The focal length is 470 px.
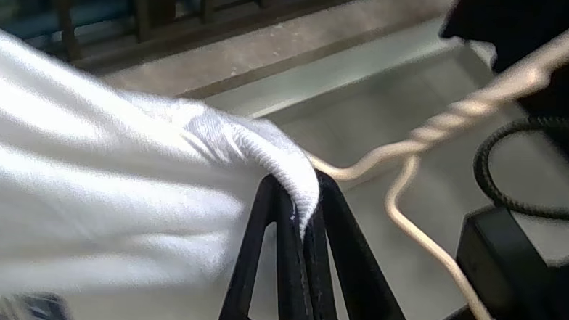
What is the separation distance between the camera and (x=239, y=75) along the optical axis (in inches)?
38.11

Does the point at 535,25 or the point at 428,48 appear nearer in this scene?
the point at 535,25

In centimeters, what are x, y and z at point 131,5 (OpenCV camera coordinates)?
(-28.1, -28.2, 87.7)

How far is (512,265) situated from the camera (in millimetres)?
233

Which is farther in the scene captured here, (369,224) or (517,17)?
(369,224)

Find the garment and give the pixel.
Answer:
(8, 175)

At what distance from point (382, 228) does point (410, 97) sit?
17.04 inches

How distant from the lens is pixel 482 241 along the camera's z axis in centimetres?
24.2

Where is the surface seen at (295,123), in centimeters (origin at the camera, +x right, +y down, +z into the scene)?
(2.9, -9.4, 127.8)

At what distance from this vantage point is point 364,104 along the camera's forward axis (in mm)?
1357

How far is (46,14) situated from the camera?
791 millimetres

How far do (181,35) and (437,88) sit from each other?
0.822 metres

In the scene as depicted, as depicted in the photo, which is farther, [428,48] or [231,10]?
[428,48]

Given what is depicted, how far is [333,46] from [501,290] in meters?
0.892

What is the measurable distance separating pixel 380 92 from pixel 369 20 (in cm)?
30.7

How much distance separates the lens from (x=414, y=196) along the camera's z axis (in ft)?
4.047

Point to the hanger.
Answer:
[471, 110]

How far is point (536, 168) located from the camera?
1332mm

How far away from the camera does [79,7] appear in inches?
32.60
